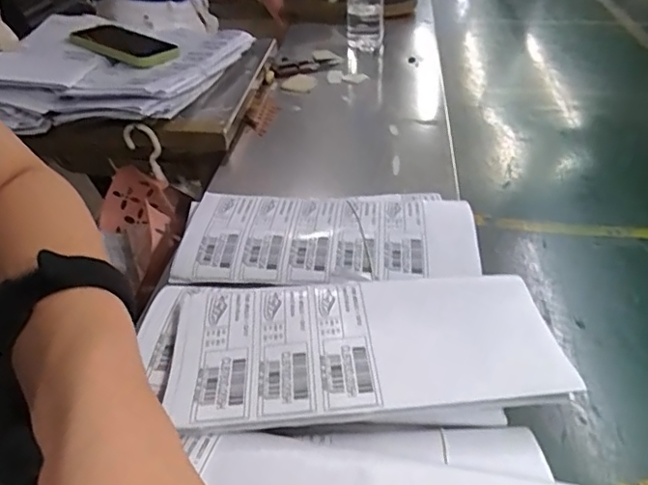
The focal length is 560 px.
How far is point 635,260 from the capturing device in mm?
524

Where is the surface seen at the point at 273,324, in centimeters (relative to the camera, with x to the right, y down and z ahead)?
(-3.6, 5.8, 39.6)

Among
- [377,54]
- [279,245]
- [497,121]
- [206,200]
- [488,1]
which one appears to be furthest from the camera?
[488,1]

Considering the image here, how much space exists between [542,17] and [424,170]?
26.81 inches

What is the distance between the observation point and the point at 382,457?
1.065 feet

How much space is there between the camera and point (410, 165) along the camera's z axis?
0.702 m

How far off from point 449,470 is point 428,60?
1.013m

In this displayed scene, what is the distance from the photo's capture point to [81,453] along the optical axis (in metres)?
0.173

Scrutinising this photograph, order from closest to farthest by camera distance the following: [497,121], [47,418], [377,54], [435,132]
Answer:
[47,418] → [435,132] → [497,121] → [377,54]

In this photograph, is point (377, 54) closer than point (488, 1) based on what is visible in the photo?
Yes

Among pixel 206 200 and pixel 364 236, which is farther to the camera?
pixel 206 200

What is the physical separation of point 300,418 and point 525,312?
178 mm

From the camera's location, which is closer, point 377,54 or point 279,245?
point 279,245

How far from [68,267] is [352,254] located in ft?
0.842

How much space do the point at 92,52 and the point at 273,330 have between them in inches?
20.92

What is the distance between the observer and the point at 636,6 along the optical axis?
1509 mm

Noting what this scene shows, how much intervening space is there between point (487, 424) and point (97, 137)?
0.567m

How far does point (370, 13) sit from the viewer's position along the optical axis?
93.1 cm

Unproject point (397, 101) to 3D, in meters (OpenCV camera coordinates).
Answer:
(0.124, -0.239, 0.942)

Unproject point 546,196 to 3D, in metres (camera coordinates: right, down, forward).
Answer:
(0.356, -0.074, 0.890)

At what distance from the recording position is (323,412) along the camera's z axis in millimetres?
334

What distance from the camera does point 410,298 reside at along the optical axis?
423 mm

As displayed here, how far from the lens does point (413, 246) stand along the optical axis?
47.5cm
